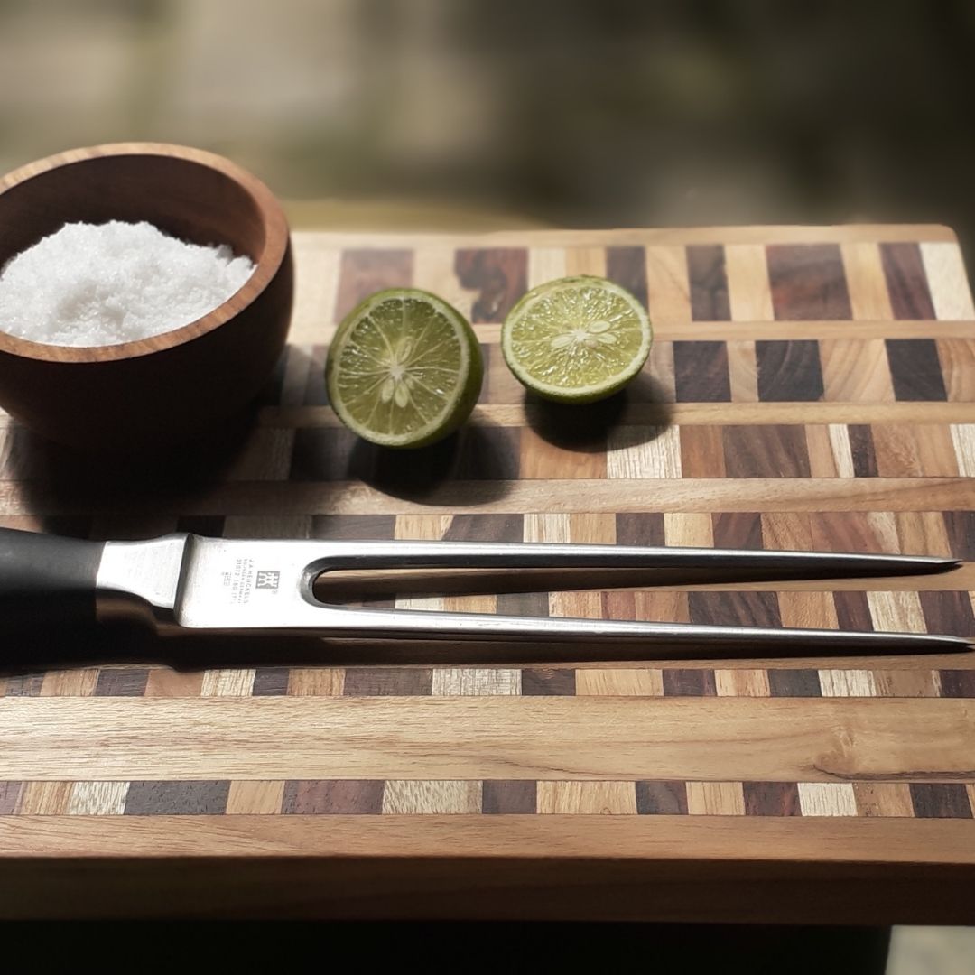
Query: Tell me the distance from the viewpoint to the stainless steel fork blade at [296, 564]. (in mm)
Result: 398 millimeters
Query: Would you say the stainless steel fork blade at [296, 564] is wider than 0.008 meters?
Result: Yes
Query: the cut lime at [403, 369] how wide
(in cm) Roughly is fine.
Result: 4 centimeters
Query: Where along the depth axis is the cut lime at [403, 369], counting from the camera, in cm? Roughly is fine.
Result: 43 centimeters
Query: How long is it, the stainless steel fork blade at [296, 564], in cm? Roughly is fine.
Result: 19 centimeters
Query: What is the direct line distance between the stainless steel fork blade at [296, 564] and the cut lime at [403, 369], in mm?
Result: 57 millimeters
